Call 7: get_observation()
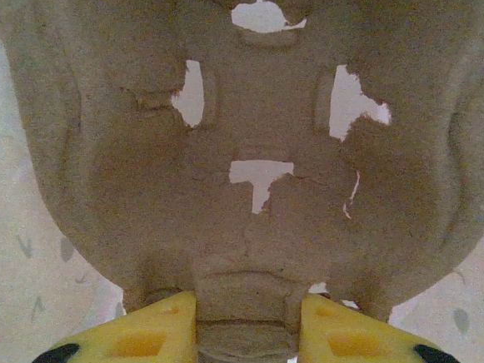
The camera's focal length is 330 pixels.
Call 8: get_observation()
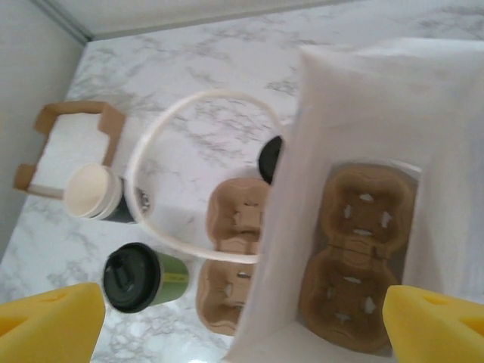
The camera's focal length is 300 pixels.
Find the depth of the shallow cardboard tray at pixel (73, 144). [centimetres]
about 66.7 centimetres

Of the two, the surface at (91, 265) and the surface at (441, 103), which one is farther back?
the surface at (91, 265)

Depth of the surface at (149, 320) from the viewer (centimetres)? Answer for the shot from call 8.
about 48.2 centimetres

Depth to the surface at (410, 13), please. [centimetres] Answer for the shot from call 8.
about 47.5 centimetres

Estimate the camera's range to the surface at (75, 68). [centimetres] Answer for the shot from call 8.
about 82.7 centimetres

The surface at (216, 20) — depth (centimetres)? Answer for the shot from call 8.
about 64.2 centimetres

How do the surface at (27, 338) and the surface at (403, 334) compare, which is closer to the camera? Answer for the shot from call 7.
the surface at (403, 334)

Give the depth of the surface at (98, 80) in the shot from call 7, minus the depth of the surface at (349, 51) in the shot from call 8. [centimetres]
-12.3 centimetres

